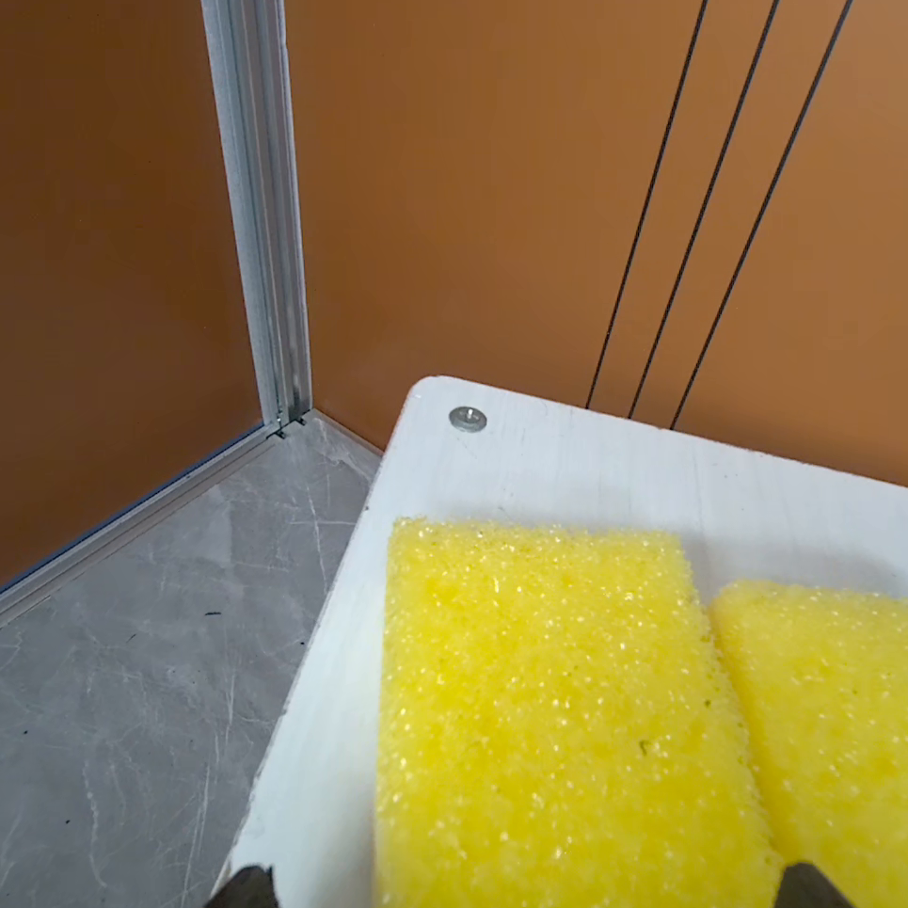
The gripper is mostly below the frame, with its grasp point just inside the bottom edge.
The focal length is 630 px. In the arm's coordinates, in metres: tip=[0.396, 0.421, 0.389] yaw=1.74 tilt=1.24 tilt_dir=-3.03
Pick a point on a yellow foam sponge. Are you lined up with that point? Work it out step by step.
Yellow foam sponge: pixel (579, 868)
Spot straight below the gripper: (541, 905)
Error right in the picture ~ 0.006 m
Error up in the picture ~ 0.006 m
Picture right, in the arm's axes = (cos(yaw), sin(yaw)) = (cos(1.74), sin(1.74)) = (-0.168, 0.986)
Picture up, in the arm's axes = (-sin(yaw), cos(yaw)) = (-0.986, -0.168)
Move = error right * picture right + error up * picture up = 0.006 * (-0.168, 0.986) + 0.006 * (-0.986, -0.168) = (-0.007, 0.005) m
Target = tip + move = (0.396, 0.421) + (-0.007, 0.005) = (0.389, 0.426) m
Length of the move = sqrt((-0.007)**2 + 0.005**2) = 0.009 m
Lined up (within 0.02 m)? 0.009 < 0.02, so yes
